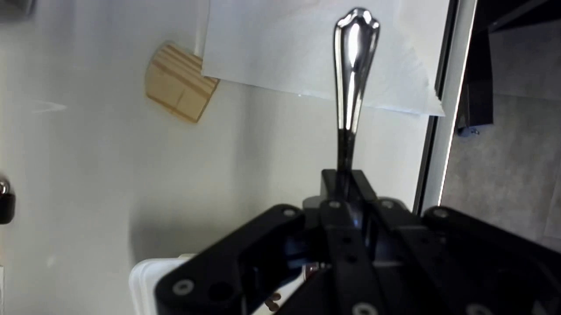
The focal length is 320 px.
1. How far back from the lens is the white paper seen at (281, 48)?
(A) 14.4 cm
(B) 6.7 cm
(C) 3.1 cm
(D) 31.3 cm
D
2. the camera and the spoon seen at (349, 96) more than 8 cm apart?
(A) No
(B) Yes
B
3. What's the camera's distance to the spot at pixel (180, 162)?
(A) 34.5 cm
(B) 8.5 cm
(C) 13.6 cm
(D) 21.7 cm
A
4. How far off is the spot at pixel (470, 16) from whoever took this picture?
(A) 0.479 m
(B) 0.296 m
B
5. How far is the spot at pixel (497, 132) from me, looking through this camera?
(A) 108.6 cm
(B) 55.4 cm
A
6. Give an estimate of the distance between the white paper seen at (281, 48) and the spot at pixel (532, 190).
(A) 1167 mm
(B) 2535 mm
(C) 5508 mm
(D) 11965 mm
A
